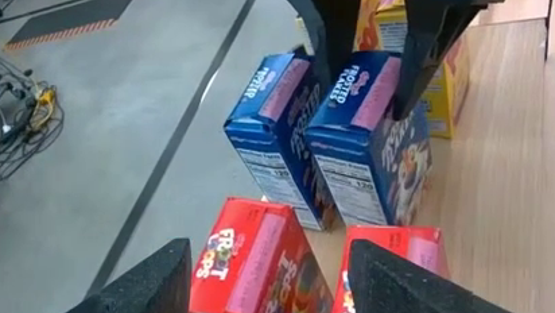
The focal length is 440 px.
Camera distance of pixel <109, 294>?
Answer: about 3 in
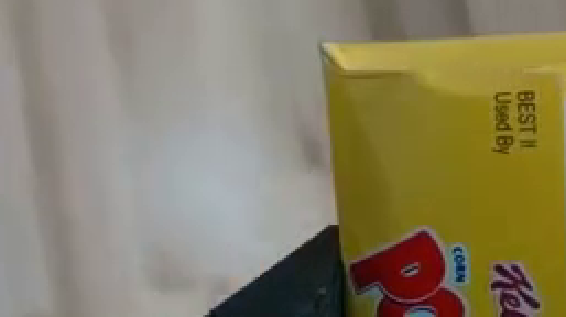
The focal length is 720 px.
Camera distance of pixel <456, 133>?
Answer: about 3 in
